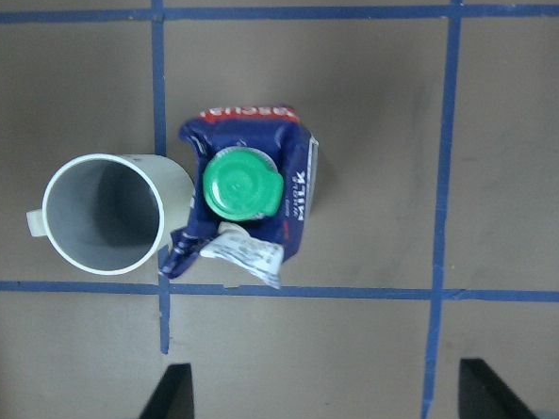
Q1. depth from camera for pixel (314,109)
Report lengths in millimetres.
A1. Approximately 365 millimetres.

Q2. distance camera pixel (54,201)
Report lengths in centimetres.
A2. Approximately 30.3 centimetres.

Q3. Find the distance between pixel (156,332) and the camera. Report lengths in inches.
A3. Approximately 16.1 inches.

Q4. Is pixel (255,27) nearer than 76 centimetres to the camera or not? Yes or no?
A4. Yes.

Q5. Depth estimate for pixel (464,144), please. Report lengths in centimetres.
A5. Approximately 36.1 centimetres.

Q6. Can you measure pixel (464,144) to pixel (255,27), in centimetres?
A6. Approximately 19.6 centimetres.

